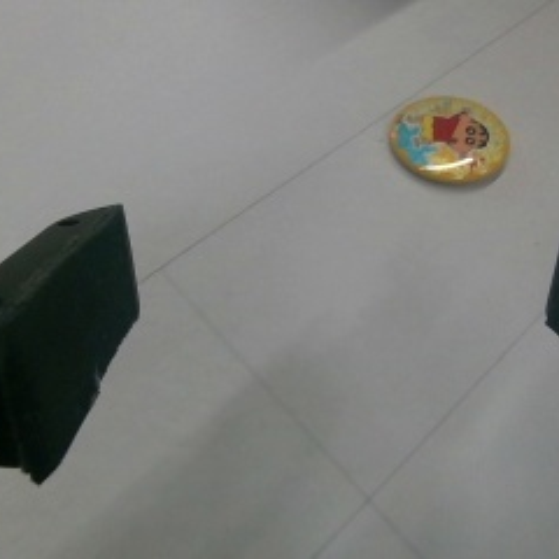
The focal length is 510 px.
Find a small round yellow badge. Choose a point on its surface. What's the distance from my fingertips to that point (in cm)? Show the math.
Where the fingertips would meet: pixel (332, 257), depth ≈ 10.8 cm
Small round yellow badge: pixel (448, 133), depth ≈ 18.6 cm
Ahead = object depth - fingertip depth = 18.6 - 10.8 = 7.8 cm
Right of the fingertips ≈ 4.6 cm
Down from the fingertips ≈ -4.9 cm
Total distance = √(ahead² + right² + down²) = √(7.8² + 4.6² + (-4.9)²) = 10.3 cm
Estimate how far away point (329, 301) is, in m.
0.158
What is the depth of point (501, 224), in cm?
17.4
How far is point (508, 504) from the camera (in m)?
0.130
